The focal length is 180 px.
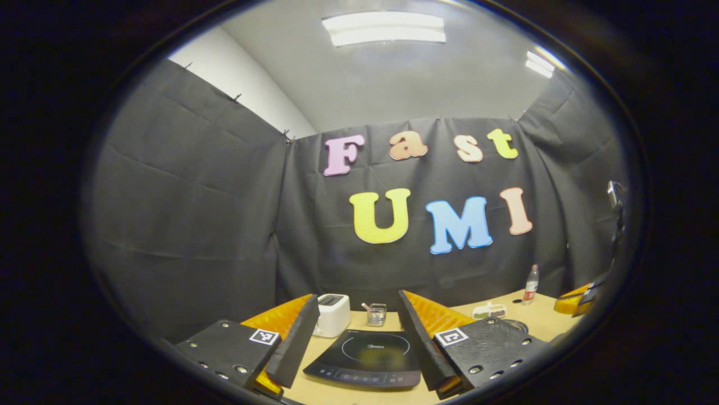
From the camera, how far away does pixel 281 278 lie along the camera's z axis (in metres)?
1.006

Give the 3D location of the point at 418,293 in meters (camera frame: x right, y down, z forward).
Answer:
(0.318, 0.540, 0.832)

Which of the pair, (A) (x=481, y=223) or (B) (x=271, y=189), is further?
(B) (x=271, y=189)

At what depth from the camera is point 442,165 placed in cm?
98.9

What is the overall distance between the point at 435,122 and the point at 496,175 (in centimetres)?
61.1

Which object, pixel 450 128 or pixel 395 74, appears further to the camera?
pixel 395 74

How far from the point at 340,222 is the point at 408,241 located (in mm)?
408

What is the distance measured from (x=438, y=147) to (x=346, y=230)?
83.0 centimetres

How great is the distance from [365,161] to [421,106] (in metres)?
1.925

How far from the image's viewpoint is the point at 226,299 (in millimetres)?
628

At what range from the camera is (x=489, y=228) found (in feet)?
2.648

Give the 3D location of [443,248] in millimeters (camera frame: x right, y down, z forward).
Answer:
(446, 259, 859)

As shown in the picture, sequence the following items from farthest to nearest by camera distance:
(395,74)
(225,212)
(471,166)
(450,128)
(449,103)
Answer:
(449,103) → (395,74) → (450,128) → (471,166) → (225,212)

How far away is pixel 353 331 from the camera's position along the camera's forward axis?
1.743 feet

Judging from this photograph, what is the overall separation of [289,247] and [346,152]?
825 millimetres

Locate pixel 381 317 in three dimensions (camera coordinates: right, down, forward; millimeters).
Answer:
(99, 580, 675)

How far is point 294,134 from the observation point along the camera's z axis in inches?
59.62

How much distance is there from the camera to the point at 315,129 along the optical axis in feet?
9.336

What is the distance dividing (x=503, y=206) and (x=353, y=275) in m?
0.988

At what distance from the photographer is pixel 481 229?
821mm

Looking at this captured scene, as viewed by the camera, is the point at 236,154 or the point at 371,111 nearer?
the point at 236,154

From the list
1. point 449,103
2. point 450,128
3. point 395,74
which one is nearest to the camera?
point 450,128

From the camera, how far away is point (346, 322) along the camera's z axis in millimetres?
640
